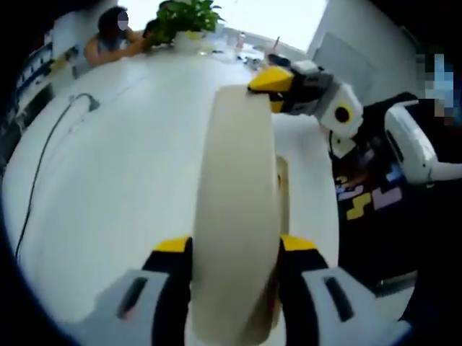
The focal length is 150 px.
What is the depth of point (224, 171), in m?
0.105
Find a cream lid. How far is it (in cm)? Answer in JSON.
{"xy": [234, 216], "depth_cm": 9.3}
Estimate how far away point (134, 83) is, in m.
0.326
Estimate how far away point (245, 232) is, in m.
0.088
